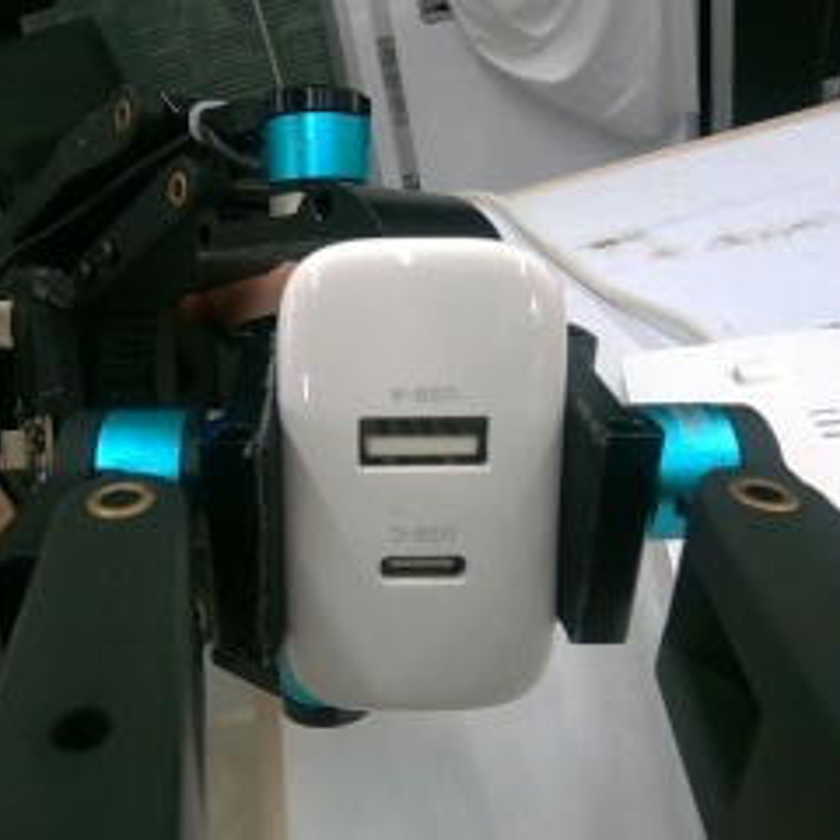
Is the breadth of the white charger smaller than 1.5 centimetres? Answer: No
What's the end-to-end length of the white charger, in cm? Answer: ~5.9 centimetres
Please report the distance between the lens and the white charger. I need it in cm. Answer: ~9.3 centimetres
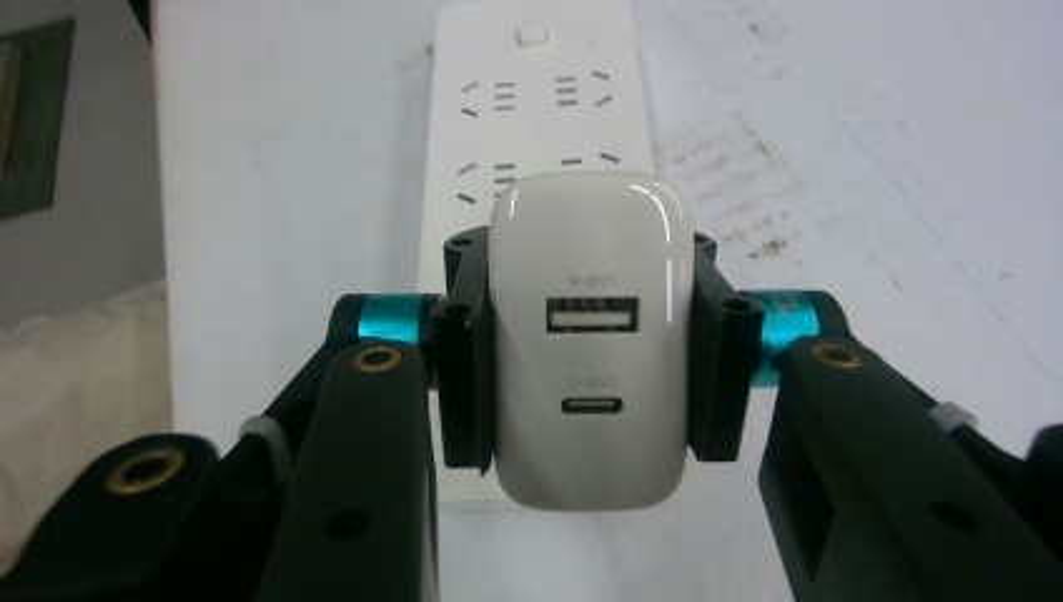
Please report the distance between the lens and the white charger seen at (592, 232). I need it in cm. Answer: ~9.4 centimetres
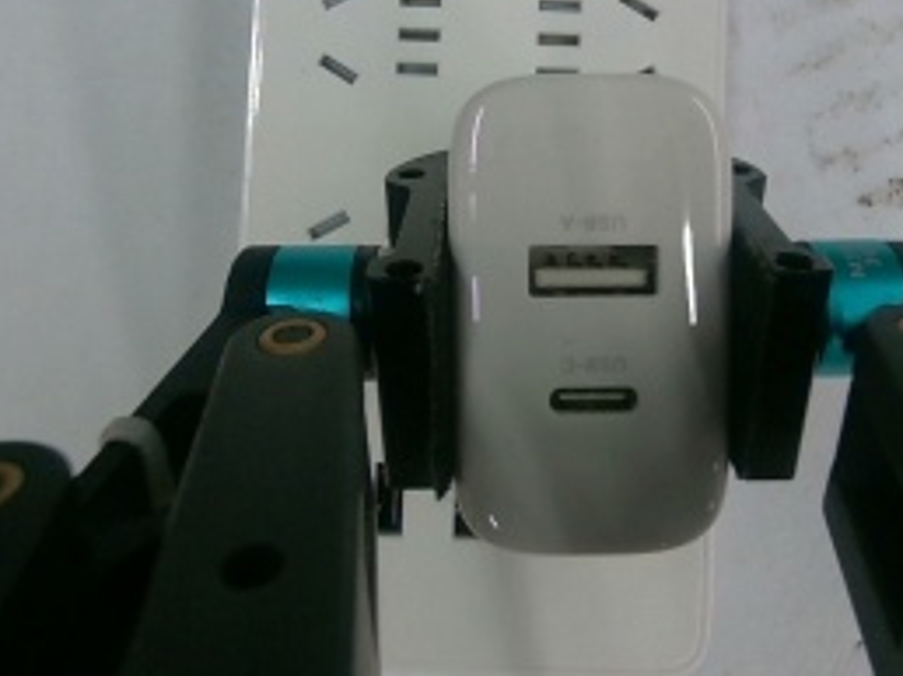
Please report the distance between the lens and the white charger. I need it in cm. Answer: ~9.4 centimetres
